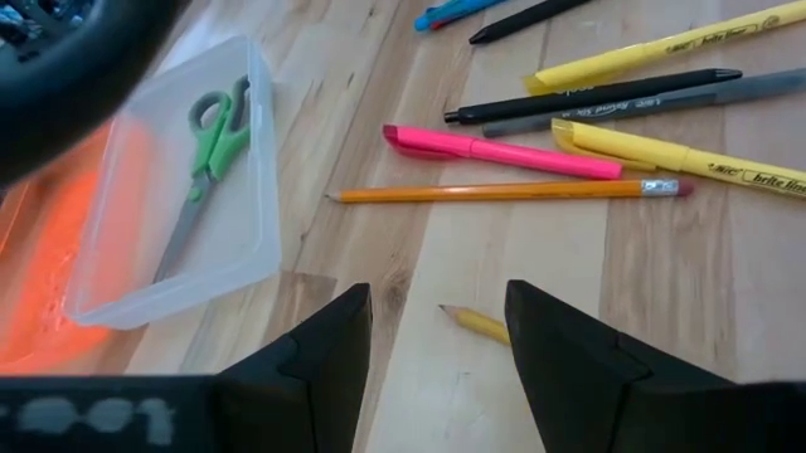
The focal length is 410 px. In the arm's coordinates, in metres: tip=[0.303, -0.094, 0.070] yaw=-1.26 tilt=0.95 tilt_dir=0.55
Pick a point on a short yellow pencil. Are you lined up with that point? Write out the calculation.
Short yellow pencil: at (476, 324)
Where the gripper would land, going straight down: (489, 370)
Error right in the image ~ -0.004 m
Error up in the image ~ 0.020 m
Image right, in the arm's axes = (cos(yaw), sin(yaw)) = (cos(-1.26), sin(-1.26)) = (0.306, -0.952)
Image up, in the arm's axes = (-sin(yaw), cos(yaw)) = (0.952, 0.306)
Move = error right * image right + error up * image up = -0.004 * (0.306, -0.952) + 0.020 * (0.952, 0.306) = (0.018, 0.010) m
Goal = tip + move = (0.303, -0.094) + (0.018, 0.010) = (0.321, -0.084) m
Length of the move = sqrt(0.018**2 + 0.010**2) = 0.021 m
Lined up (within 0.02 m)? 0.021 >= 0.02, so no
